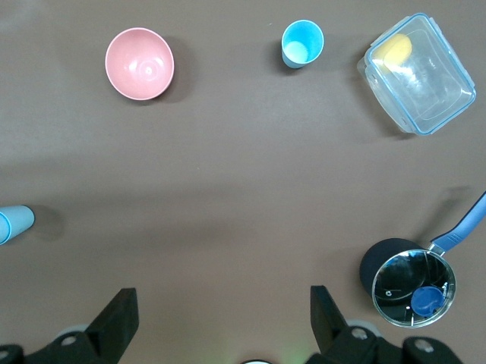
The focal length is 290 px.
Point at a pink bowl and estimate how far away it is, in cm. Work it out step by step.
Pixel: (139, 61)
Edges: (139, 27), (139, 99)
Span in pixels = 99 − 27 = 72 px
Real span ≈ 13.6 cm
Distance = focal length × real span ÷ span in pixels = 290 × 13.6 ÷ 72 = 54.8 cm
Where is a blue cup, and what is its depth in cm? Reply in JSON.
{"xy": [302, 38], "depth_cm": 58.1}
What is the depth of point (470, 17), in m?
0.592
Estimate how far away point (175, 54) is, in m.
0.612
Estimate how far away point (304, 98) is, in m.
0.622
